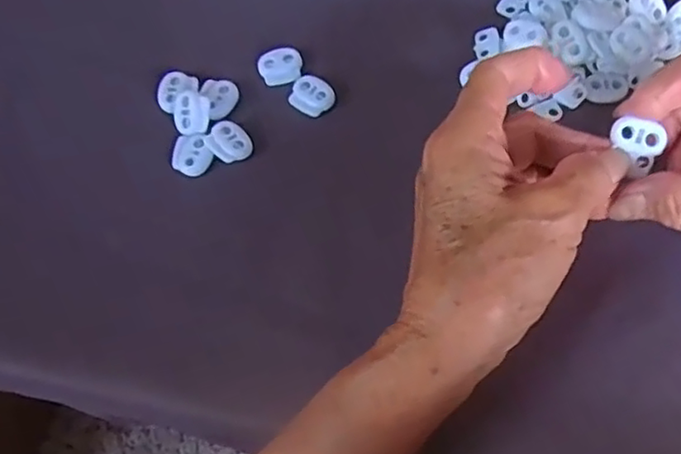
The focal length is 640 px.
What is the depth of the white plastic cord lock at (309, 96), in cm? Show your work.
Opposite edges: (293, 84), (334, 104)
Real span ≈ 2.3 cm
Apparent span = √((334 − 293)² + (104 − 84)²) = 46 px
Depth = focal length × real span ÷ apparent span = 640 × 2.3 ÷ 46 = 32.0 cm
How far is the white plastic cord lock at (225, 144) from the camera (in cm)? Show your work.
Opposite edges: (213, 125), (245, 159)
Real span ≈ 2.3 cm
Apparent span = √((245 − 213)² + (159 − 125)²) = 47 px
Depth = focal length × real span ÷ apparent span = 640 × 2.3 ÷ 47 = 31.3 cm
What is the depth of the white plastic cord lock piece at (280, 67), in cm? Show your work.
Opposite edges: (257, 65), (302, 65)
Real span ≈ 2.4 cm
Apparent span = 302 − 257 = 45 px
Depth = focal length × real span ÷ apparent span = 640 × 2.4 ÷ 45 = 34.1 cm
